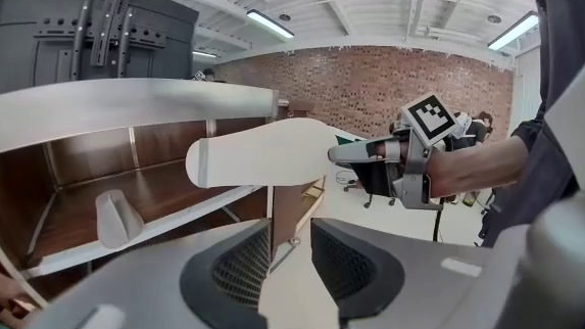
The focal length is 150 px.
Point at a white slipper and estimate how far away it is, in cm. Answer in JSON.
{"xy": [285, 152], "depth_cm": 25.2}
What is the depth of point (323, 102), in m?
3.47
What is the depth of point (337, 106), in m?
3.31
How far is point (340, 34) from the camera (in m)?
2.95
